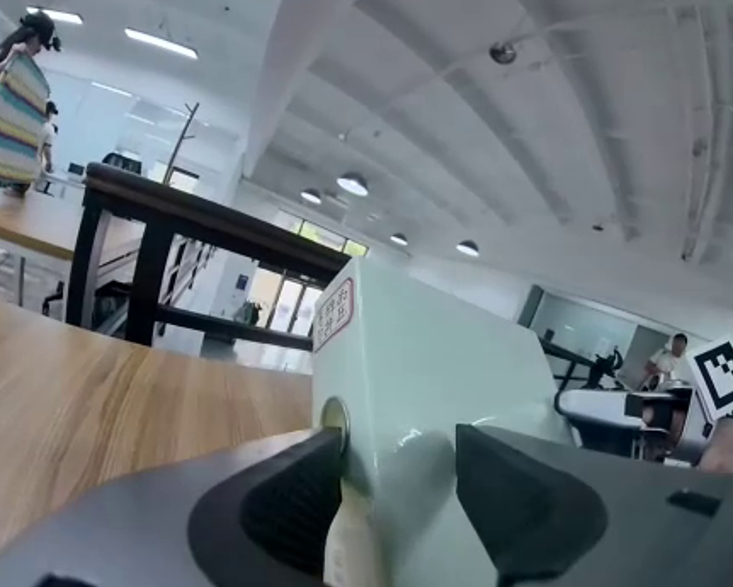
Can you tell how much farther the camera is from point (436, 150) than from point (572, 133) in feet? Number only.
6.7
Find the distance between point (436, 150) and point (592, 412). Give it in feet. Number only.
17.7
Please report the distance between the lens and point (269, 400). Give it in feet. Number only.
1.4
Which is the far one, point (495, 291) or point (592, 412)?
point (495, 291)
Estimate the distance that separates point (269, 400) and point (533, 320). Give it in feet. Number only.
23.8
